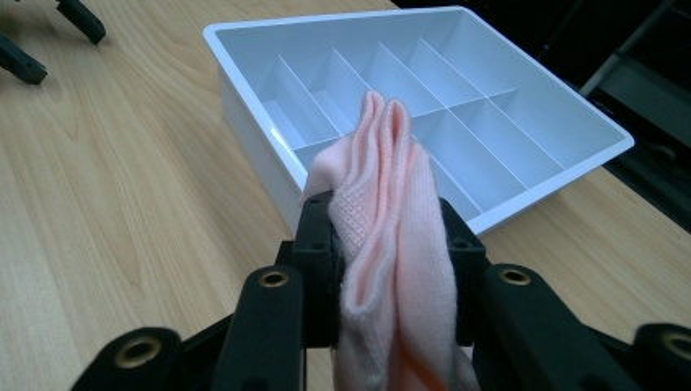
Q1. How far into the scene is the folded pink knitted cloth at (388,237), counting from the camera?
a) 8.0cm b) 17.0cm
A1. a) 8.0cm

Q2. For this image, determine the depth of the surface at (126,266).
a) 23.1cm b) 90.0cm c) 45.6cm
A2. a) 23.1cm

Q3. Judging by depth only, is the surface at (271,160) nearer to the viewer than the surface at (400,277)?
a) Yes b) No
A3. b) No

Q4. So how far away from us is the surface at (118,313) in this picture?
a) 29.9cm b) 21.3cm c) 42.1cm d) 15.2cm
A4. b) 21.3cm

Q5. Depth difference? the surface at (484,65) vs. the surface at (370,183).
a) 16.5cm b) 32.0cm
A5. b) 32.0cm

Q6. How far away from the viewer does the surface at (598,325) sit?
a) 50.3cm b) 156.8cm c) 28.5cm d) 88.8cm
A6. c) 28.5cm

